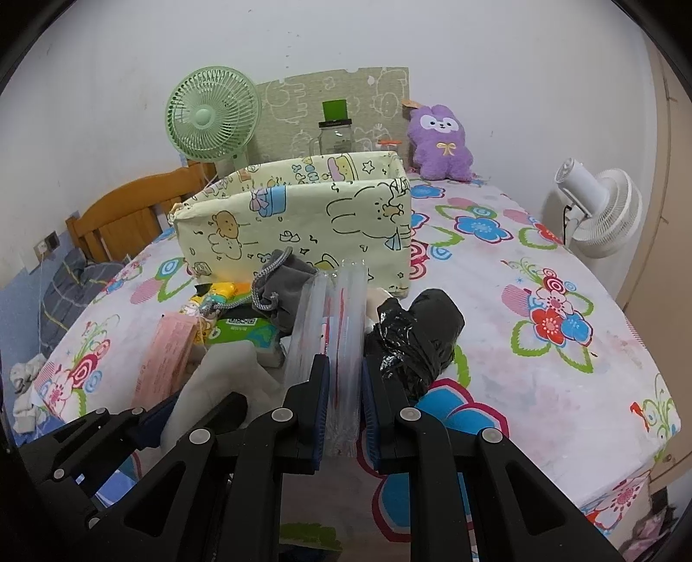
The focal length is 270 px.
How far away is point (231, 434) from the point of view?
0.233 ft

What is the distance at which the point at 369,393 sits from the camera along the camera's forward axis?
91 millimetres

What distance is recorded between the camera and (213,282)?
0.23 metres

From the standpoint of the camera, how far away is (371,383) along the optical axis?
3.76 inches

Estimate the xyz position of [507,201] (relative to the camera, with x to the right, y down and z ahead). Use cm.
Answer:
(29.8, -17.4, 39.9)

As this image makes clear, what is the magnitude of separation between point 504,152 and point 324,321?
74.7 centimetres

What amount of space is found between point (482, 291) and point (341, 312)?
145 mm

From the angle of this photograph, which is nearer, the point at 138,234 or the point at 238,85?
the point at 238,85

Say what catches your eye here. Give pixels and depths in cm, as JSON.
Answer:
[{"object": "floral sheet", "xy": [540, 368], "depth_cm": 14.3}, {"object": "crumpled black plastic bag", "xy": [419, 341], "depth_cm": 13.7}]

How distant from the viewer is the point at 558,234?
0.68m

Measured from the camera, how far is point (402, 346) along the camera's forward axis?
0.439 feet

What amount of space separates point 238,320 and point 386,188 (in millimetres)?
136

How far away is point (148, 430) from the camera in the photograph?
0.09m

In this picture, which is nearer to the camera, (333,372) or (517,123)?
(333,372)

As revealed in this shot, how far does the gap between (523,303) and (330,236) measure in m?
0.17

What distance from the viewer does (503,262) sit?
0.24 metres

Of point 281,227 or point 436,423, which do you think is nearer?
point 436,423

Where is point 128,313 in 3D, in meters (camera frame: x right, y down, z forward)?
(-0.265, 0.021, 0.249)
